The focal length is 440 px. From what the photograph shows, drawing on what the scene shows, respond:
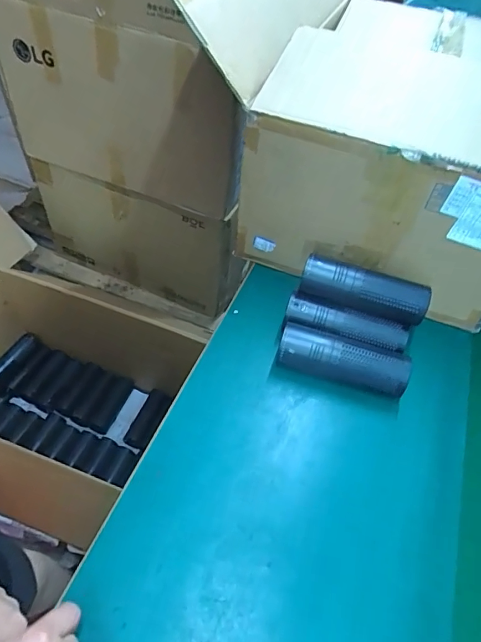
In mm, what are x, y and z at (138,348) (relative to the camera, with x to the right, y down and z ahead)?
(-266, 73, 1153)

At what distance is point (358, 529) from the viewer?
464mm

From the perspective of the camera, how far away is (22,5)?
0.959 metres

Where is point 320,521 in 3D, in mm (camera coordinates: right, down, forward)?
(85, 212, 469)

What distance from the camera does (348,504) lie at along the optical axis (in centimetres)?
48.0

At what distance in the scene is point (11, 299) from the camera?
115.8 cm

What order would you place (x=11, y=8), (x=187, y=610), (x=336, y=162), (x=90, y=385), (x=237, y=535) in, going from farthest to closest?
1. (x=90, y=385)
2. (x=11, y=8)
3. (x=336, y=162)
4. (x=237, y=535)
5. (x=187, y=610)

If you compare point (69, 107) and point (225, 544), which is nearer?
point (225, 544)

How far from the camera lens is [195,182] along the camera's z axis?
1091 mm

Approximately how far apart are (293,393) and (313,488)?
12.0 centimetres

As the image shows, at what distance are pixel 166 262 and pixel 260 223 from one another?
71.9 cm

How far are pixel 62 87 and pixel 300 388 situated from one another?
3.142 ft

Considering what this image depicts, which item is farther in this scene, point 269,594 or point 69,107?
point 69,107

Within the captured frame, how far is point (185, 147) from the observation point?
3.342 ft

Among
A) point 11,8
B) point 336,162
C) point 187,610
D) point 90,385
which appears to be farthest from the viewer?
point 90,385

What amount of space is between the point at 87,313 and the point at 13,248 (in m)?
0.424

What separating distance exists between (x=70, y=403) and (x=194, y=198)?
666mm

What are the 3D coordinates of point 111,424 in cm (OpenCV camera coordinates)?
(-36.6, 29.2, 125.4)

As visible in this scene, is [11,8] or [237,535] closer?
[237,535]

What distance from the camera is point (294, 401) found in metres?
0.560

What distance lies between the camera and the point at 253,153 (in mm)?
586

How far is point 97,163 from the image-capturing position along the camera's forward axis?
118.2cm

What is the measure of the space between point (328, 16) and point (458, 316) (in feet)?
2.044
